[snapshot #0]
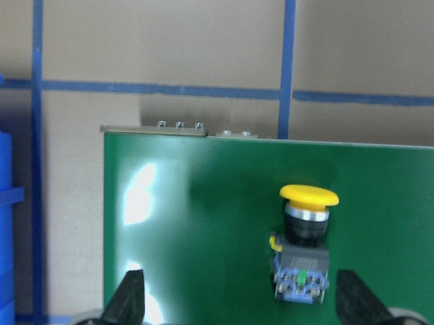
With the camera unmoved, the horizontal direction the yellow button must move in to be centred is left.
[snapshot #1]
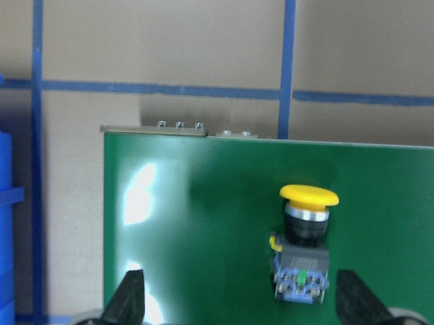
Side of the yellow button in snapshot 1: right.
